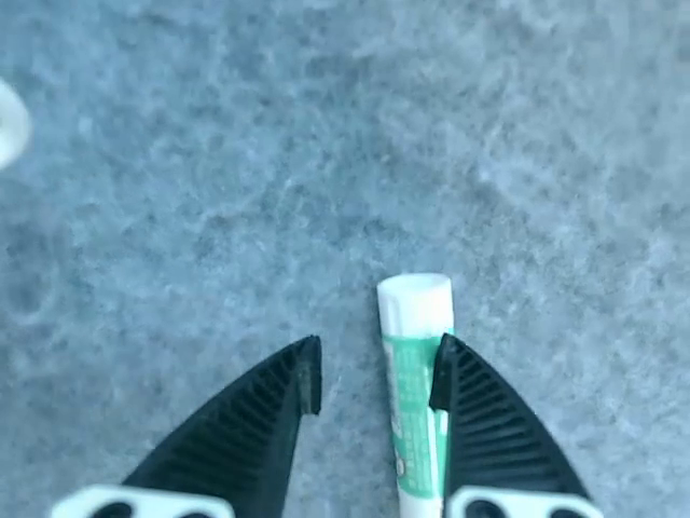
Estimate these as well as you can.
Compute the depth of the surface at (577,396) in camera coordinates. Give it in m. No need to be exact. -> 0.15 m.
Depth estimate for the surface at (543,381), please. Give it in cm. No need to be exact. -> 14 cm.
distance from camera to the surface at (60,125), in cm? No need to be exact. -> 13 cm.
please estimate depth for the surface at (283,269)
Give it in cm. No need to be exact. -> 14 cm.
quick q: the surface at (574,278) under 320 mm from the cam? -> Yes.
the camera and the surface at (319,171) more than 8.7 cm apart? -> Yes.
